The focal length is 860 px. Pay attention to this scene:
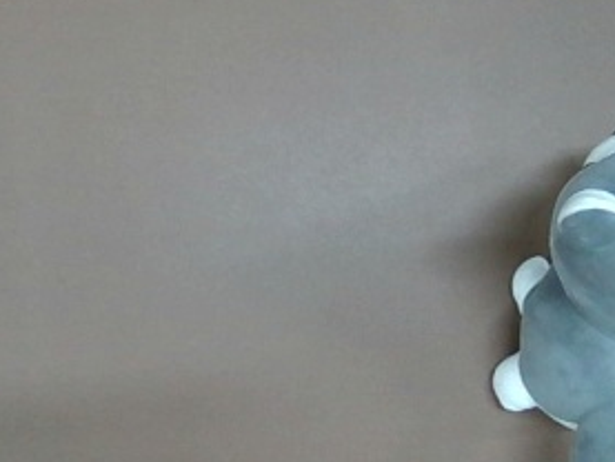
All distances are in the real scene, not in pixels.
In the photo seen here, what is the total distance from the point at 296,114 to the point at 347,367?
0.621 ft

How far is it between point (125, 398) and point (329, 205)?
0.205m

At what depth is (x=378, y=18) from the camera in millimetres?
643

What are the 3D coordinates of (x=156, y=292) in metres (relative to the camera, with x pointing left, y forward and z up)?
(0.111, 0.621, -0.045)

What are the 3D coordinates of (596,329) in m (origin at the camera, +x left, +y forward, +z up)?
(-0.179, 0.546, -0.062)

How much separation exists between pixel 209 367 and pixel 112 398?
0.245 ft

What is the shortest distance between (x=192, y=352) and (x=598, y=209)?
0.296 metres

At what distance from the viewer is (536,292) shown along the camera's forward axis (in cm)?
59.9

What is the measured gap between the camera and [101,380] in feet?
2.018

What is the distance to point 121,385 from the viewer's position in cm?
61.6

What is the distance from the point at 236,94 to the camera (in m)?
0.632

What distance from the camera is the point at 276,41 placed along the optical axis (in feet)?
2.086

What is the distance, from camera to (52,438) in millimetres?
611

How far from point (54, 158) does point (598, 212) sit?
1.220 ft

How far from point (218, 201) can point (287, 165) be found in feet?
0.186

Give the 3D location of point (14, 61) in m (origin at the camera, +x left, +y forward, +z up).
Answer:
(0.215, 0.619, 0.124)

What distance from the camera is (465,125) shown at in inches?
25.39

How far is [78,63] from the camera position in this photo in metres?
0.623
